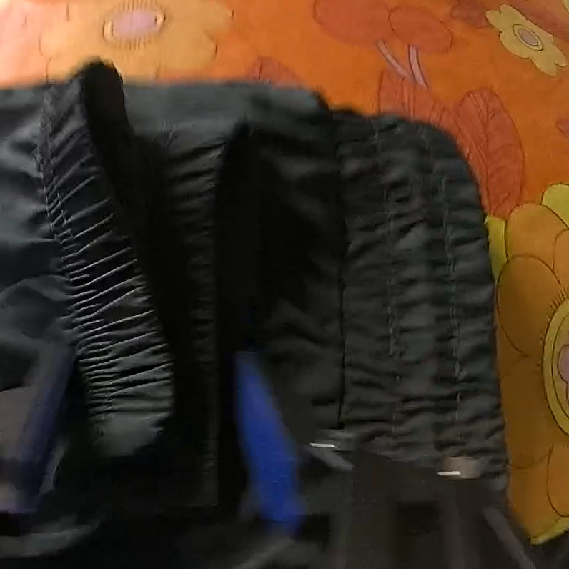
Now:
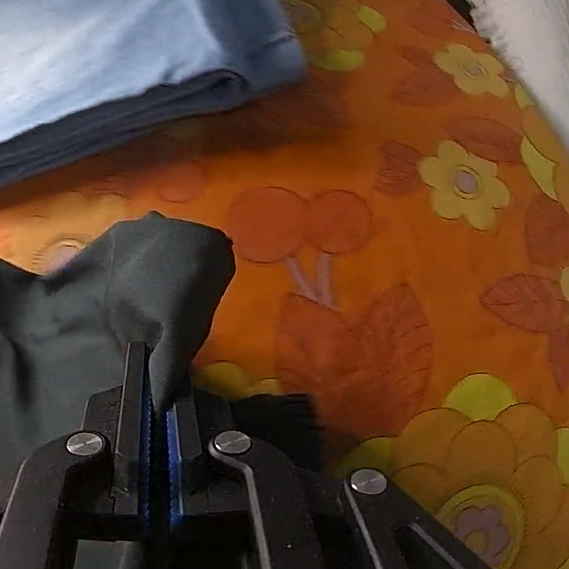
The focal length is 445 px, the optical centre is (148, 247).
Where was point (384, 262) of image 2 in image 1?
[468, 68]
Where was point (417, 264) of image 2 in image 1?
[497, 79]
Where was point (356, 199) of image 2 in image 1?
[435, 18]
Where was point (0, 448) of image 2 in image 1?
hidden
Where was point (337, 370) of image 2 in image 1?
hidden
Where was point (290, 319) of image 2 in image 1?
[388, 89]
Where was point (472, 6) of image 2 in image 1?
out of view
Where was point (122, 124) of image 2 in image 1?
out of view
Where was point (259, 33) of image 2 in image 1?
out of view
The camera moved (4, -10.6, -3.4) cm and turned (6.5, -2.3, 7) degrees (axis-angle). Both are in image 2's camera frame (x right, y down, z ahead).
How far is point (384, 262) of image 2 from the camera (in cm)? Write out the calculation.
Same point in image 1: (468, 68)
Lens distortion: too large to triangulate
Depth ≈ 21.9 cm
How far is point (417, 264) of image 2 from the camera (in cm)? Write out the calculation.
Same point in image 1: (497, 79)
Lens distortion: too large to triangulate
Depth ≈ 21.3 cm
